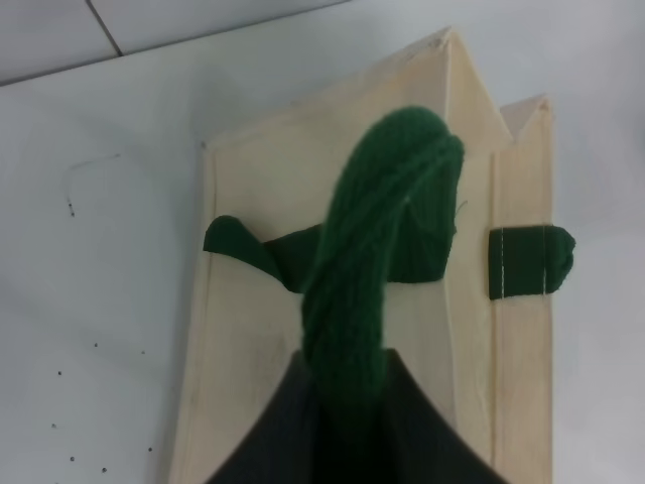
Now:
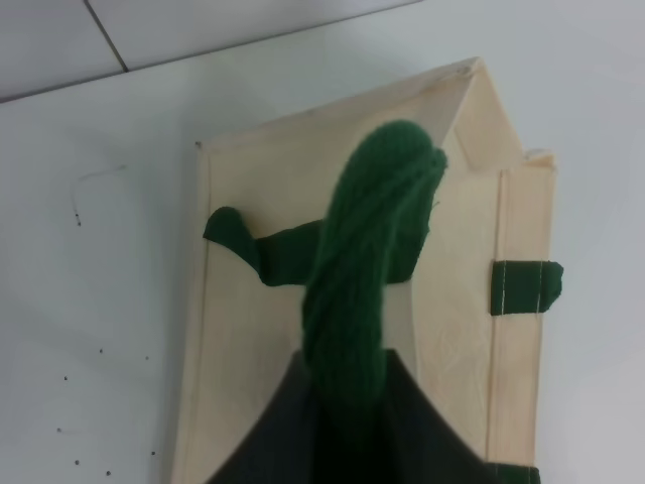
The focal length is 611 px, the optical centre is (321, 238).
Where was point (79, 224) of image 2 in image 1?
[72, 214]
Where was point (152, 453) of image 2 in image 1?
[149, 449]
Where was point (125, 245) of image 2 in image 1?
[121, 237]
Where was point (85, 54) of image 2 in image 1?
[78, 38]
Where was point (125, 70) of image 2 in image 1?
[119, 54]
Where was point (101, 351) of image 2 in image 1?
[96, 346]
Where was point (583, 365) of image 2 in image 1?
[593, 362]
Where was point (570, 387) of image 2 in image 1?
[581, 384]
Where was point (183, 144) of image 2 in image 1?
[181, 132]
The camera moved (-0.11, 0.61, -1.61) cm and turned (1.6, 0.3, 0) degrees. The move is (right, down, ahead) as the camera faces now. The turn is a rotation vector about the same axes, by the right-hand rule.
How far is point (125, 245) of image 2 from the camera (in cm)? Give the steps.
Same point in image 1: (121, 237)
Lens distortion: small
With the camera's turn undone = (121, 237) rotated by (-1.6, -0.3, 0) degrees = (117, 254)
Shift in y = 254 − 245 = 9 px, too small to triangulate
Depth ≈ 47.6 cm
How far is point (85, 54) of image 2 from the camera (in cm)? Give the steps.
Same point in image 1: (78, 38)
Lens distortion: small
With the camera's turn undone = (78, 38) rotated by (-1.6, -0.3, 0) degrees = (76, 56)
Shift in x = 76 − 85 = -9 px, too small to triangulate
Depth ≈ 49.6 cm
